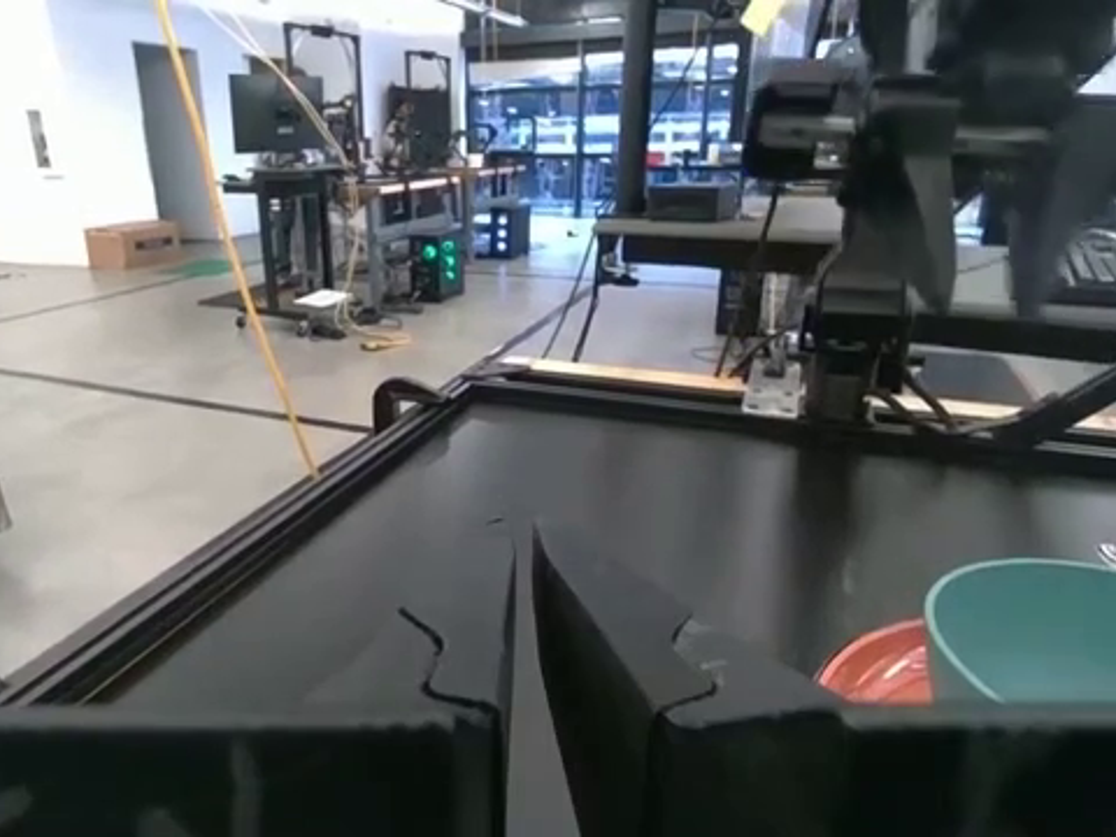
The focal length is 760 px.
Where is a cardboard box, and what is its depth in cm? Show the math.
Pixel: (142, 242)
Endpoints: (89, 249), (179, 240)
Size in pixels = √((179 - 89)² + (249 - 240)²) = 90 px
True size ≈ 72.7 cm
Depth = focal length × true size / size in pixels = 760 × 72.7 / 90 = 613.9 cm
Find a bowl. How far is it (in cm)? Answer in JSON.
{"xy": [1052, 631], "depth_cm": 35.9}
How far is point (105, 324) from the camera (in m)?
5.149
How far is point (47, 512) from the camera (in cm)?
262.5
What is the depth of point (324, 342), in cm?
456.9
